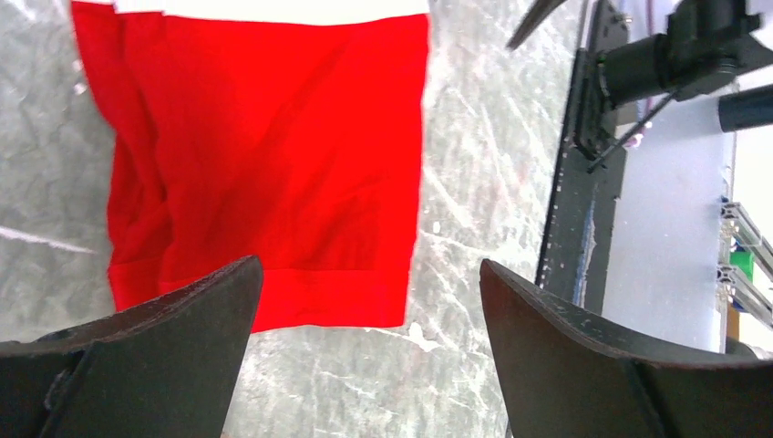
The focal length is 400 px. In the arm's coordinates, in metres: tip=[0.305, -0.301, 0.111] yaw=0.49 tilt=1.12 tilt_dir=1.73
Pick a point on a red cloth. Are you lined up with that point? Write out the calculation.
Red cloth: at (266, 169)
Going straight down, the gripper lands at: (286, 267)
Error right in the picture ≈ -0.016 m
Error up in the picture ≈ 0.054 m
Picture right, in the arm's axes = (cos(yaw), sin(yaw)) = (cos(0.49), sin(0.49)) = (0.882, 0.471)
Picture up, in the arm's axes = (-sin(yaw), cos(yaw)) = (-0.471, 0.882)
Move = error right × picture right + error up × picture up = -0.016 × (0.882, 0.471) + 0.054 × (-0.471, 0.882) = (-0.040, 0.040) m
Goal = tip + move = (0.305, -0.301) + (-0.040, 0.040) = (0.265, -0.261) m
Length of the move = √((-0.040)² + 0.040²) = 0.057 m
Lined up (within 0.02 m)? 0.057 ≥ 0.02, so no
